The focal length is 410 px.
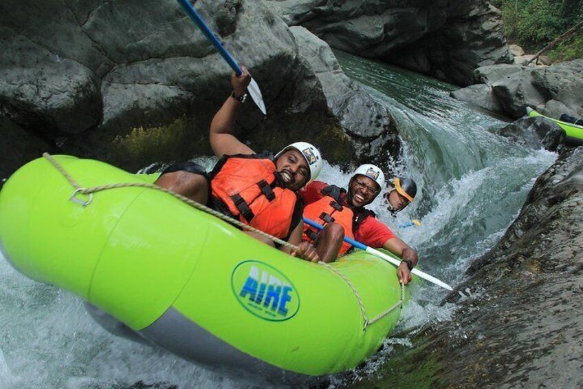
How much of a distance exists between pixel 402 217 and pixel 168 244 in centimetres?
409

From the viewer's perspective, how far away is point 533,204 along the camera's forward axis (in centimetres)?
416

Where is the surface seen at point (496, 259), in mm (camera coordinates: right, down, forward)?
(1678, 534, 3365)

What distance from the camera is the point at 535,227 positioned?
3.41m

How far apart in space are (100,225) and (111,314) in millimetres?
408

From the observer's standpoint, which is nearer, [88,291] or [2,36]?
[88,291]

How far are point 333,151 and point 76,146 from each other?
2950mm

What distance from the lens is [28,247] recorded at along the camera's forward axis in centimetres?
174

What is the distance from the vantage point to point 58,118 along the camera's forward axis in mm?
3193

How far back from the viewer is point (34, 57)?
10.2 feet

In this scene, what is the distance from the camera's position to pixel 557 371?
158 cm

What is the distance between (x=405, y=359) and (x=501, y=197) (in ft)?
14.8

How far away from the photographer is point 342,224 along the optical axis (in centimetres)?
358

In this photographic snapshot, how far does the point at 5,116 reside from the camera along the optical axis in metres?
3.07

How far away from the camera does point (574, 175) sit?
405 cm

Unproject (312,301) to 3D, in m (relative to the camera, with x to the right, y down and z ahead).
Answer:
(0.10, 0.51, 1.99)

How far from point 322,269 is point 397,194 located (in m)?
2.33

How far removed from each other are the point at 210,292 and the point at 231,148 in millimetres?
1824

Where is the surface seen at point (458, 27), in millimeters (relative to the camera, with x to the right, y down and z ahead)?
(6603, -6617, 16297)

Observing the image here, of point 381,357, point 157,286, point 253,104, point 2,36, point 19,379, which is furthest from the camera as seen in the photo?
point 253,104

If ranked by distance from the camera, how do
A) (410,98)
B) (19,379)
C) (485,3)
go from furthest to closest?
(485,3), (410,98), (19,379)

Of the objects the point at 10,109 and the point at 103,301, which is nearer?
the point at 103,301
